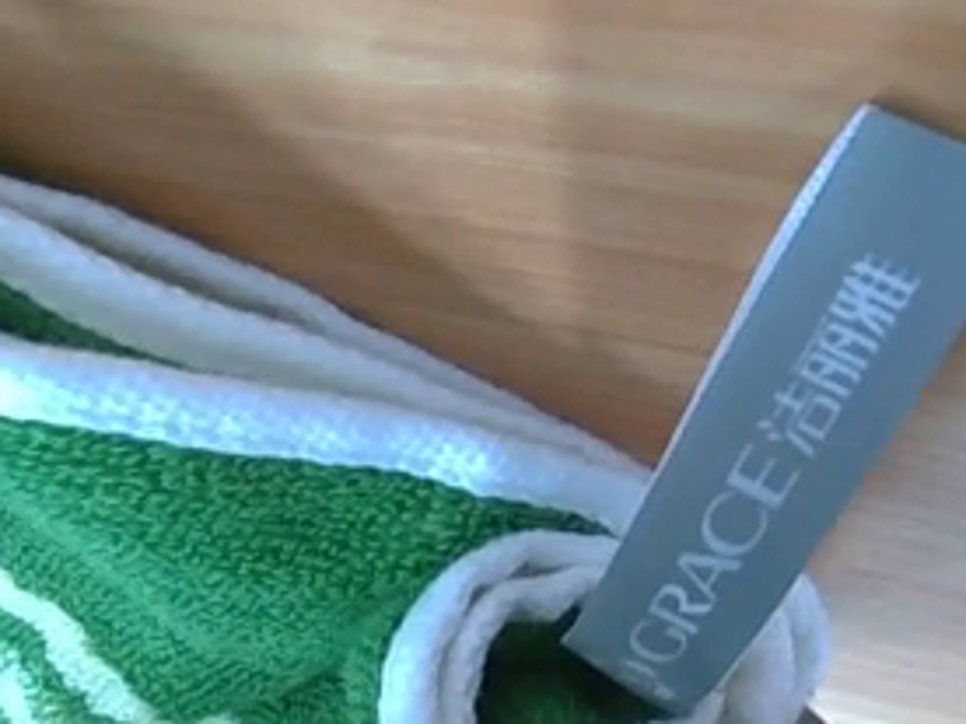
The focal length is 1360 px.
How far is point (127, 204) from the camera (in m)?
0.109
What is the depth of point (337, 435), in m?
0.108
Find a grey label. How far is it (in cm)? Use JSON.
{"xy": [908, 215], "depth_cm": 8.2}
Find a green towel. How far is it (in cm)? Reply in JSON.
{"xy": [15, 456], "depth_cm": 10.8}
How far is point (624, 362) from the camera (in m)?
0.111
